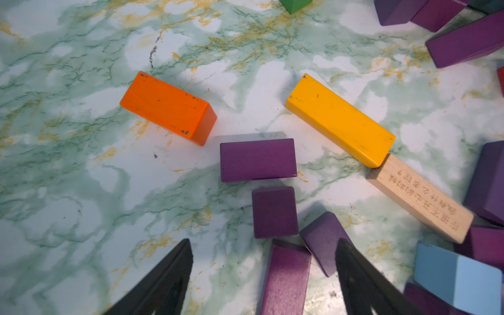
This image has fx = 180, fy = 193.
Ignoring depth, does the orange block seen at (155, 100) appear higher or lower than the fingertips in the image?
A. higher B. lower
A

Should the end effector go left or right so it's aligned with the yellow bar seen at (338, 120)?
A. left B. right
B

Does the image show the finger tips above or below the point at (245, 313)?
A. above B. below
A

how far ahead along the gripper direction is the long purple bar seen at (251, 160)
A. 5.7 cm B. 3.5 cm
A

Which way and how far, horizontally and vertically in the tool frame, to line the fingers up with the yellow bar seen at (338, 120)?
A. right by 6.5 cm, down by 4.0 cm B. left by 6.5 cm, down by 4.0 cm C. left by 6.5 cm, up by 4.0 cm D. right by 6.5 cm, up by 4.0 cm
D

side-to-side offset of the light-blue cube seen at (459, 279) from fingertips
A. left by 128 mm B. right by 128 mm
B

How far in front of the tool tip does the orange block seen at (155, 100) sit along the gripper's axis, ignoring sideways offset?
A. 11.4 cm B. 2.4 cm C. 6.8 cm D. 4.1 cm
C

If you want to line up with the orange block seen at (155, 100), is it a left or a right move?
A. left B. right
A

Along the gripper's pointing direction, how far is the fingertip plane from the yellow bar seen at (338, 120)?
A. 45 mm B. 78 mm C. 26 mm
B

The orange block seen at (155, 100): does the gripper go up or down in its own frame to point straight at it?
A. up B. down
A

